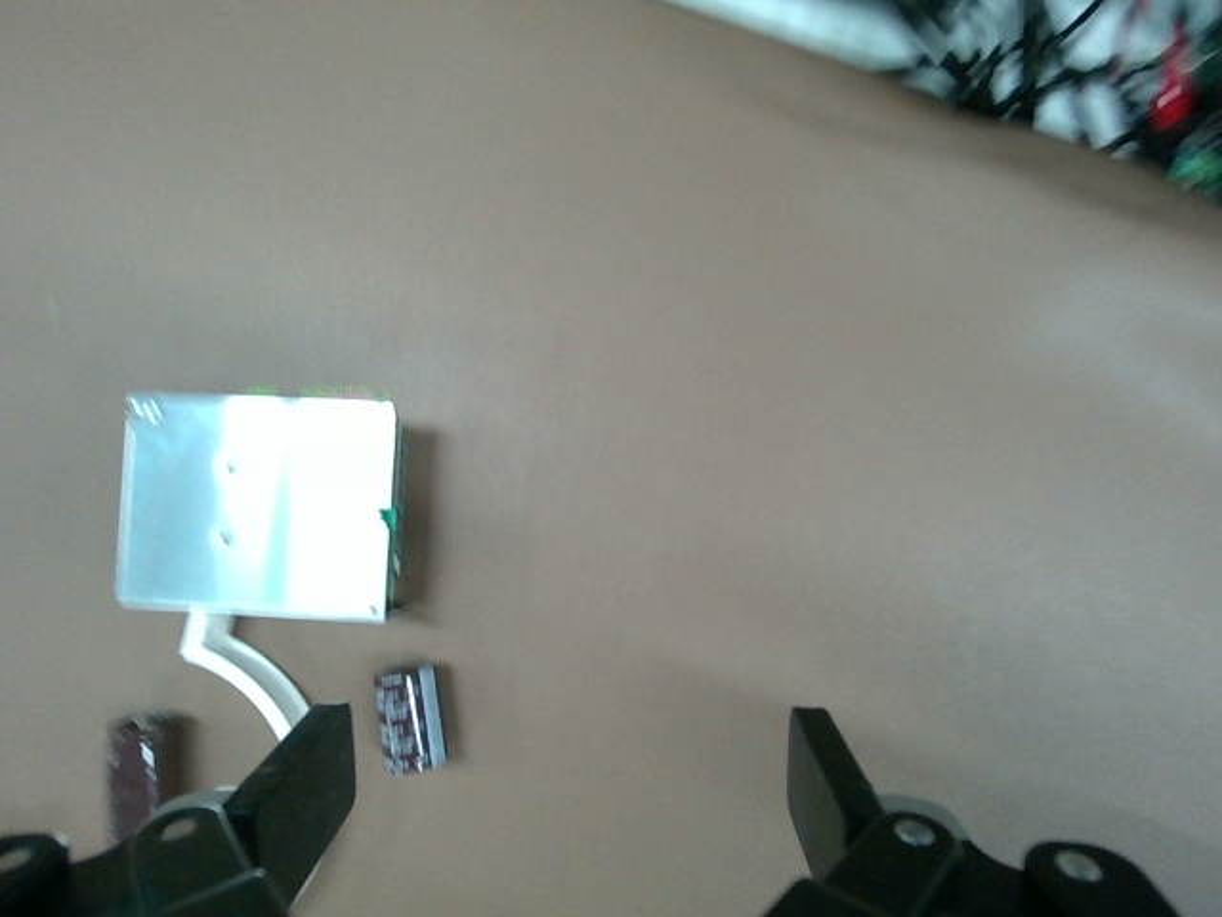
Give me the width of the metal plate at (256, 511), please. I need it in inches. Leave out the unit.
5.2
